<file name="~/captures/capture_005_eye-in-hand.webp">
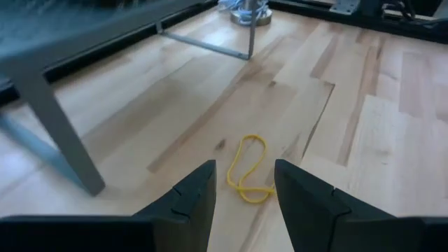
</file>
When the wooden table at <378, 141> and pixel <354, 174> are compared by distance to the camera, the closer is pixel <354, 174>.
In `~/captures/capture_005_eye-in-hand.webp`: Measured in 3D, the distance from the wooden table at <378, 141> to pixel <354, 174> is 67 millimeters.
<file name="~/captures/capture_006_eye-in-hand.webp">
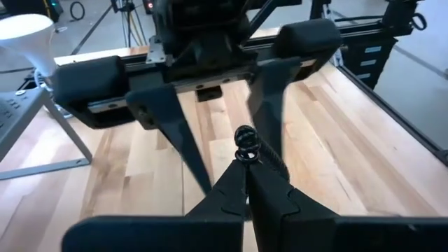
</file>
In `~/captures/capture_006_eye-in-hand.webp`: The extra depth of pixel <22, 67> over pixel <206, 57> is 2363 millimeters.
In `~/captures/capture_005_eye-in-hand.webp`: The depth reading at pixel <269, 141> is 255 millimeters.
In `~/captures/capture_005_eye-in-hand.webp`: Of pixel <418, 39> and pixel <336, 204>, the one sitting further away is pixel <418, 39>.
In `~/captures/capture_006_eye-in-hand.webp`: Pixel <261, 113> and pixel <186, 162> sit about 57 millimeters from each other.
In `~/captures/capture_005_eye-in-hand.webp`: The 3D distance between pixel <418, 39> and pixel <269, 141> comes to 460 millimeters.
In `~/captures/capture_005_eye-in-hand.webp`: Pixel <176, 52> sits 410 millimeters from the camera.
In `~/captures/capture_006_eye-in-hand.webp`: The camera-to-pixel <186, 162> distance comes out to 133 millimeters.
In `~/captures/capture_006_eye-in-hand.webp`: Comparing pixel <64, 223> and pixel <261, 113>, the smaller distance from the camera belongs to pixel <261, 113>.
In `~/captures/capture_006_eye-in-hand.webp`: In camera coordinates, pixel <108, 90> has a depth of 125 millimeters.
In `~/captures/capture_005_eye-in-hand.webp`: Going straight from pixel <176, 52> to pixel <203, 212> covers 382 millimeters.
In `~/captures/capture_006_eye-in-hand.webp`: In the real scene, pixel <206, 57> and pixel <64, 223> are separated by 292 millimeters, point to point.
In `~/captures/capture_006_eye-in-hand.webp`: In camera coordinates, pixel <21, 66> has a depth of 2532 millimeters.
